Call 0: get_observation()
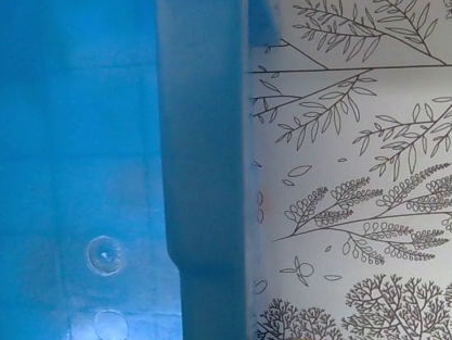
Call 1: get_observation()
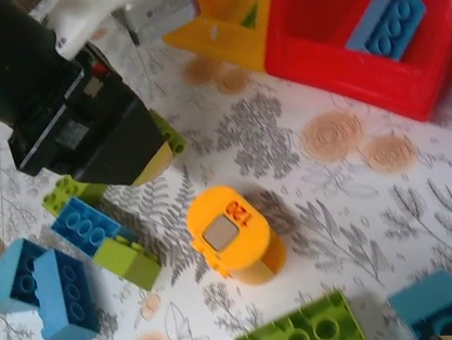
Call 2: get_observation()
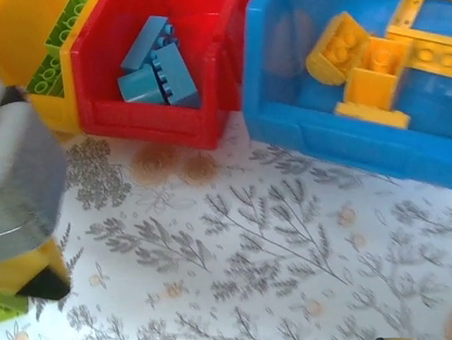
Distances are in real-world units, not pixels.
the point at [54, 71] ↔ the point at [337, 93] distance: 26.4 centimeters
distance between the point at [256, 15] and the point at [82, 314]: 23.4 centimeters
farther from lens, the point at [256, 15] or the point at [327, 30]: the point at [327, 30]
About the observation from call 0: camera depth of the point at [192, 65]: 6.1 centimeters
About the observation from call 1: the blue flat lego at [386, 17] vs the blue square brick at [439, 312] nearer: the blue square brick
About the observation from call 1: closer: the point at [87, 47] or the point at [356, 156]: the point at [87, 47]
